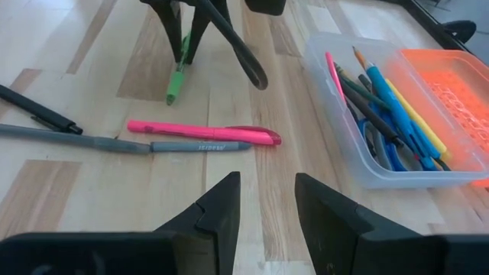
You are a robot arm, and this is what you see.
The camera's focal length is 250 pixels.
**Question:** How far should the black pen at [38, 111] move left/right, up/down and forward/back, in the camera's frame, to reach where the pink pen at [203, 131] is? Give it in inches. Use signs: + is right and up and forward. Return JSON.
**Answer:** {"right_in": 5.2, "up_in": -0.6, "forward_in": 0.9}

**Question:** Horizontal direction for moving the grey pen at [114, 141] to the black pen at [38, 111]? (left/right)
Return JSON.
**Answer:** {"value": "left"}

